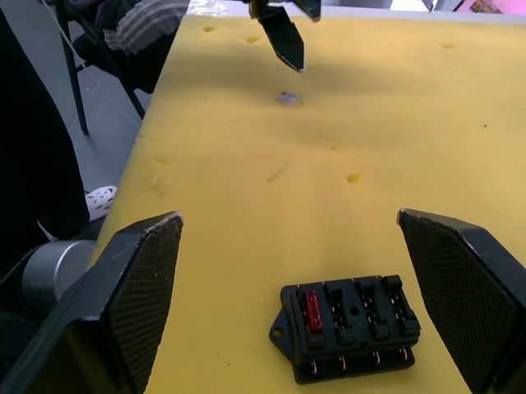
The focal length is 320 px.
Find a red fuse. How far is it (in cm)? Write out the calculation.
Position in the image: (315, 326)
Edges: (312, 290), (315, 333)
Apparent span = √((315 − 312)² + (333 − 290)²) = 43 px
Actual span ≈ 2.1 cm
Depth = focal length × actual span / apparent span = 320 × 2.1 / 43 = 15.6 cm
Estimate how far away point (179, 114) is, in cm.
29.4
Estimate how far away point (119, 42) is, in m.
0.898
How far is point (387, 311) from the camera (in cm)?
16.5
